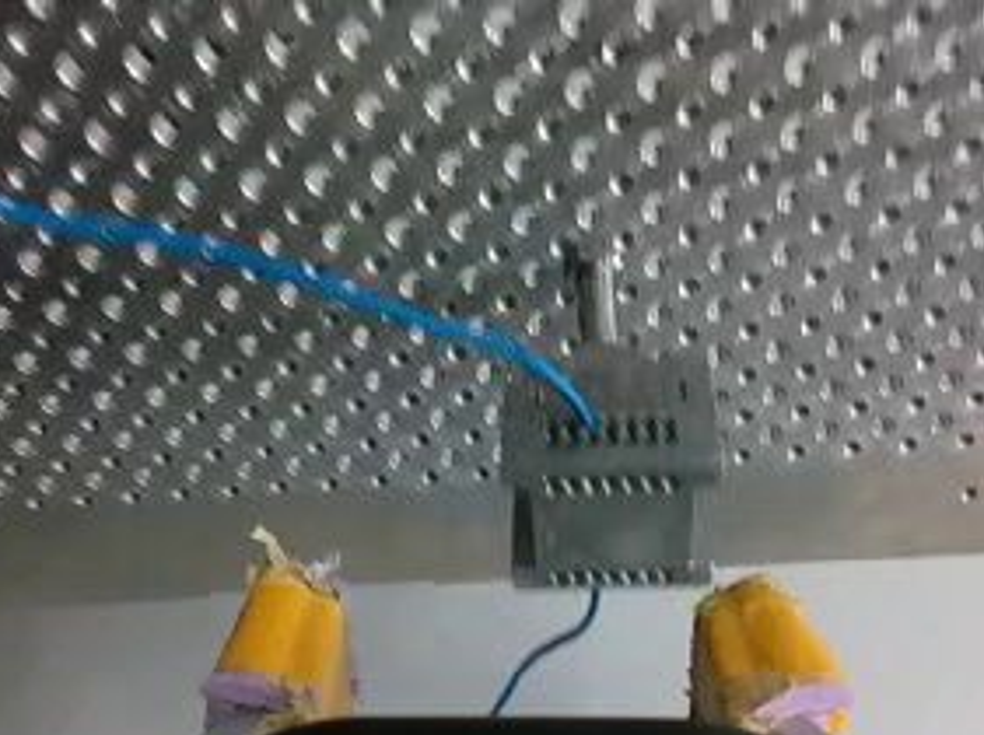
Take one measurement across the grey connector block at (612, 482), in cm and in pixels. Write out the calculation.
Actual size ≈ 5.2 cm
Edges: (610, 347), (615, 582)
Size in pixels = √((615 - 610)² + (582 - 347)²) = 235 px
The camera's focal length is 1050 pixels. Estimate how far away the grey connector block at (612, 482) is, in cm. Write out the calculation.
Depth = focal length × actual size / size in pixels = 1050 × 5.2 / 235 = 23.2 cm
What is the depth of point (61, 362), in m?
0.37
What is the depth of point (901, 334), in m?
0.35
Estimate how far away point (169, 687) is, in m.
0.86
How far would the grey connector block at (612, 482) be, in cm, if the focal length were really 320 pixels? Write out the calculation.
Depth = focal length × actual size / size in pixels = 320 × 5.2 / 235 = 7.1 cm
